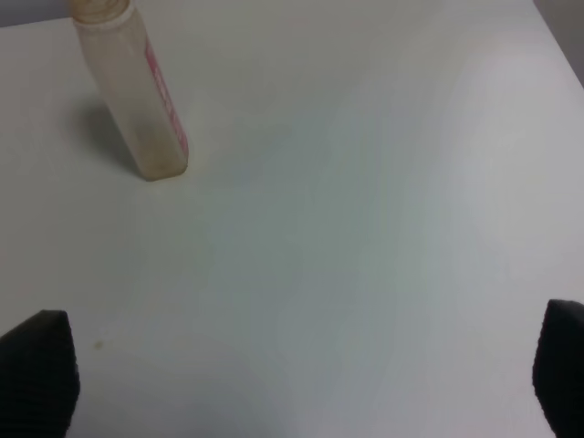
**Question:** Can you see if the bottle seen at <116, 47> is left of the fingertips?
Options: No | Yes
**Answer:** Yes

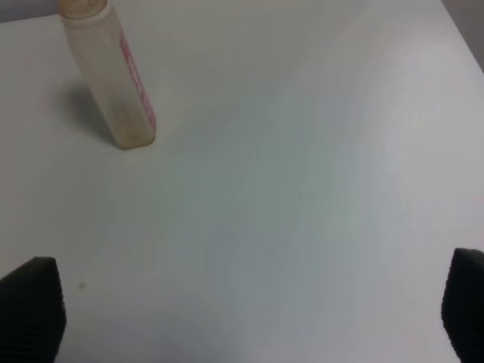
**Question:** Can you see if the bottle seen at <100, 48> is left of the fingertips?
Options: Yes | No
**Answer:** Yes

